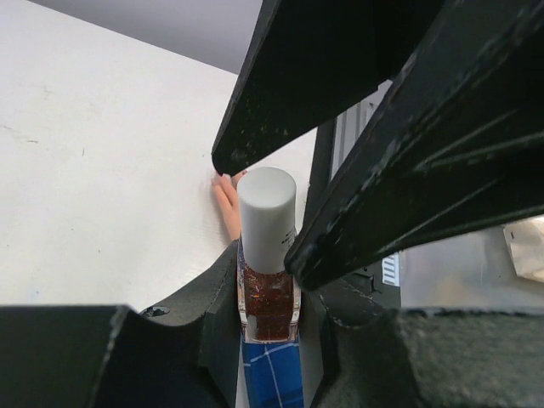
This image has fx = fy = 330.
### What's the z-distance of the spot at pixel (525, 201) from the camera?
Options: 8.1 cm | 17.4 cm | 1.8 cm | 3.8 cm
8.1 cm

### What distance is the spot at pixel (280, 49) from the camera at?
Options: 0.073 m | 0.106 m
0.106 m

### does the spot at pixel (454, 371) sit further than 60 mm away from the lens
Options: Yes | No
No

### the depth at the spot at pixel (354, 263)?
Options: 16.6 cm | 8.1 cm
8.1 cm

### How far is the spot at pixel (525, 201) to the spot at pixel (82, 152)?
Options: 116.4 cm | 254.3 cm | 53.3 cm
53.3 cm

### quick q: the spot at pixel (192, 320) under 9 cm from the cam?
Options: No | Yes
Yes

